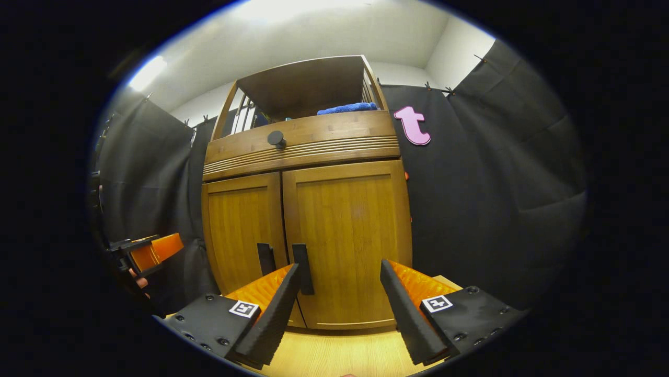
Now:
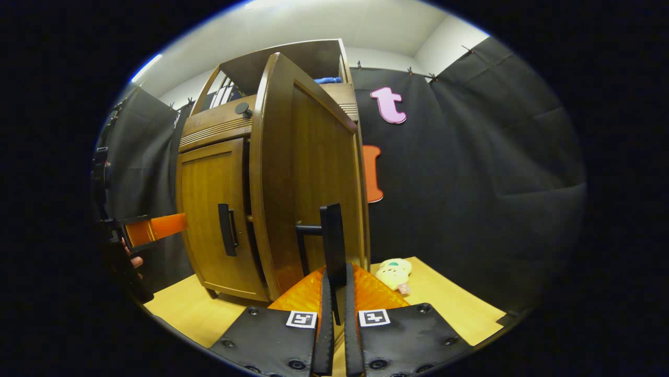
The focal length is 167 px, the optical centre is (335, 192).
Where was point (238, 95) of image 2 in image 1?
[262, 118]
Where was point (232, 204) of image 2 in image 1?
[271, 242]
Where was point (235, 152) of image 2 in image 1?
[271, 187]
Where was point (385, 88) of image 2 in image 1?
[407, 108]
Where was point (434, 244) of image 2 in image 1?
[461, 263]
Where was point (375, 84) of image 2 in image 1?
[396, 102]
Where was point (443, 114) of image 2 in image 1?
[465, 131]
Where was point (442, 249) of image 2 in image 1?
[468, 267]
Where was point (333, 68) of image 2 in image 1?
[356, 86]
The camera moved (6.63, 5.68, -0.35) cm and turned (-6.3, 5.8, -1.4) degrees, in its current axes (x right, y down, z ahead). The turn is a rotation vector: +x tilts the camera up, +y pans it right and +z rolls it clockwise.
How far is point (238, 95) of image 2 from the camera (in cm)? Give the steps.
Match in image 1: (262, 118)
Lens distortion: too large to triangulate
Estimated depth ≈ 50.5 cm
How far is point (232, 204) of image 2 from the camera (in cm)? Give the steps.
Match in image 1: (271, 242)
Lens distortion: too large to triangulate
Estimated depth ≈ 36.2 cm
